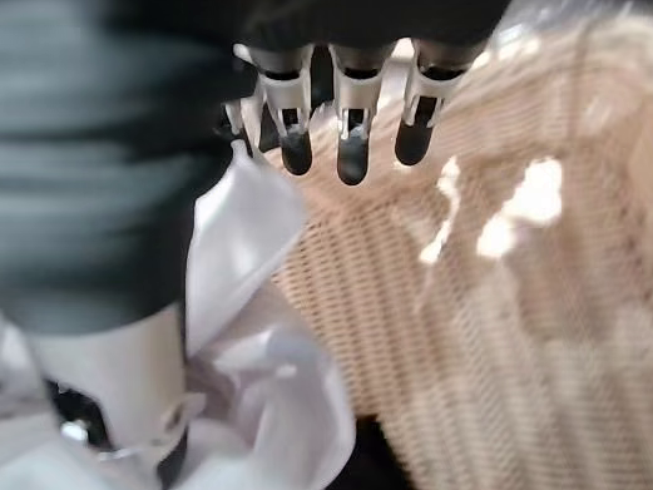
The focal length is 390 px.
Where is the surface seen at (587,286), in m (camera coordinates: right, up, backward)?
(0.164, -0.027, -0.261)

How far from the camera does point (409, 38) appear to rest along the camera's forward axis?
0.10m

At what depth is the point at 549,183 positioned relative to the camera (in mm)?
281

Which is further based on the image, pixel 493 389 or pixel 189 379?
pixel 493 389

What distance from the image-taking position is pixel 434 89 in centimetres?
12.4

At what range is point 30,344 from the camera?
0.06m

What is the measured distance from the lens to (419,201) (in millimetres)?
308

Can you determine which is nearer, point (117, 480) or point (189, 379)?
point (117, 480)

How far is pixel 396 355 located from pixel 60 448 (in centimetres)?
23.4

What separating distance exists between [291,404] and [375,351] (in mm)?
179

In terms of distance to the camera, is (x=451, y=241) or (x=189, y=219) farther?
(x=451, y=241)

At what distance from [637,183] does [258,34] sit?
0.860ft

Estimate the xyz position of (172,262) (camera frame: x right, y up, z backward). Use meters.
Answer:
(-0.025, -0.003, -0.064)

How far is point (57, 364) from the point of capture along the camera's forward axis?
0.206ft

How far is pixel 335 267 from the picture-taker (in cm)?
32.3

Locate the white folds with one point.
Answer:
[260,411]

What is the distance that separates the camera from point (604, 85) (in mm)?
242

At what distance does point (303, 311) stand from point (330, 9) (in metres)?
0.27
